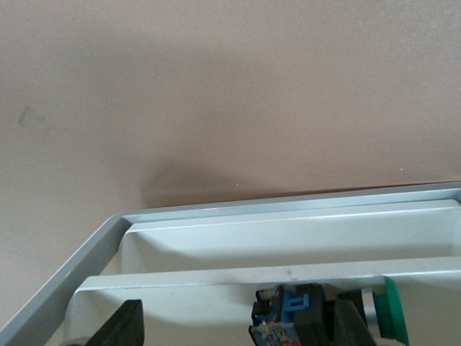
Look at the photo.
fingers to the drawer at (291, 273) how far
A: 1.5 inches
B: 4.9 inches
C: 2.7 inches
A
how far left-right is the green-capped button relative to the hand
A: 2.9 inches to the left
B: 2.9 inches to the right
B
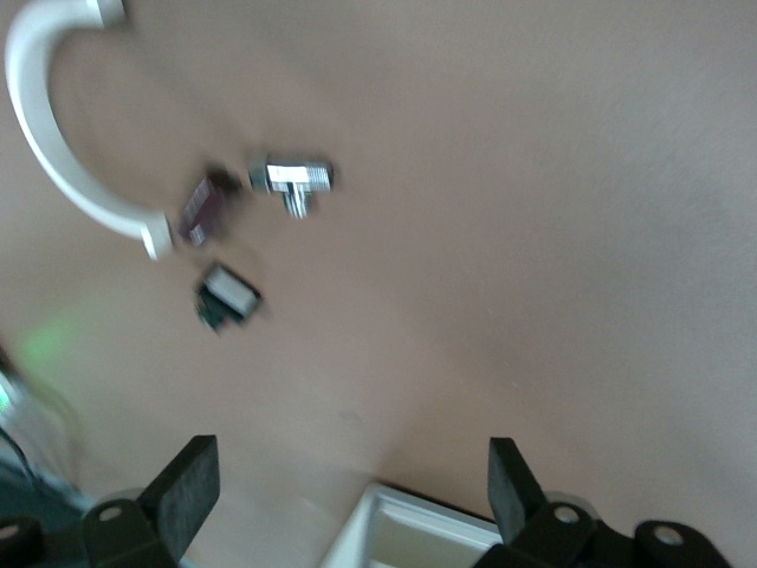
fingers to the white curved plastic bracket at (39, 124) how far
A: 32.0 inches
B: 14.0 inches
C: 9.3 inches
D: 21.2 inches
B
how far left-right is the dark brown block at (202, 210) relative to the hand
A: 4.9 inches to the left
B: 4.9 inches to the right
A
